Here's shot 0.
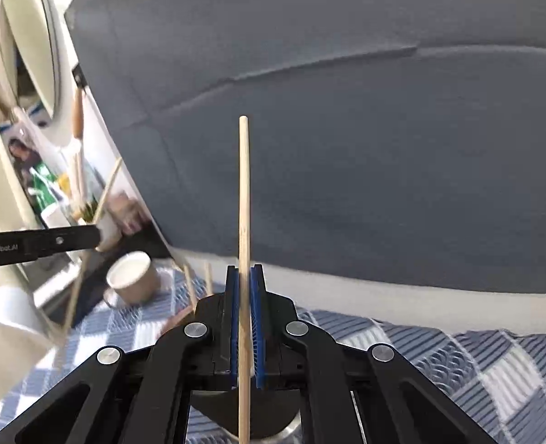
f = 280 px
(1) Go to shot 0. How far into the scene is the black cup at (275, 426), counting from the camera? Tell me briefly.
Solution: Roughly 23.3 cm from the viewpoint.
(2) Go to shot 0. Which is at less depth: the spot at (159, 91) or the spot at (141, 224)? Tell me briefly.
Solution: The spot at (159, 91) sits closer.
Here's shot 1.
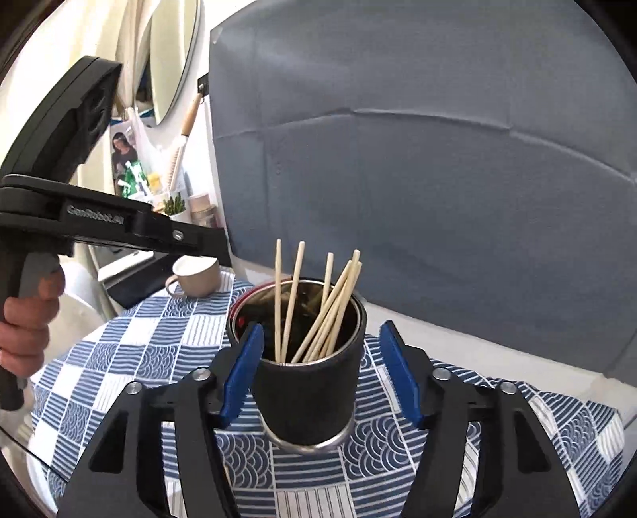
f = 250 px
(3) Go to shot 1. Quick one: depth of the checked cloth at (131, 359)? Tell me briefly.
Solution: I'd estimate 30.7 cm.
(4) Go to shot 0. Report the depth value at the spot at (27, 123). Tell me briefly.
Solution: I'd say 77.2 cm.
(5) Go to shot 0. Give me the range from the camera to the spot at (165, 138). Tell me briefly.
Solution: I'd say 43.1 cm.
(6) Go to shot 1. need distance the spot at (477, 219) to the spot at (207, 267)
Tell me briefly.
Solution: Close to 45.8 cm.
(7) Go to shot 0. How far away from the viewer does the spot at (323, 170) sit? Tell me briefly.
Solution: 32.4 cm or so.
